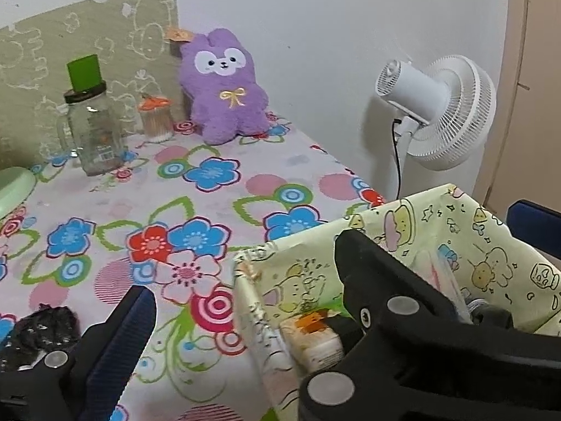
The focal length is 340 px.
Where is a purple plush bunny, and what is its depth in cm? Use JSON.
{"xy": [217, 72], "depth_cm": 53.8}
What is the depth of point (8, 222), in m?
0.404
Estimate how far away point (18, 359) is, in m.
0.207
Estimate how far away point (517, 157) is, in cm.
97.6
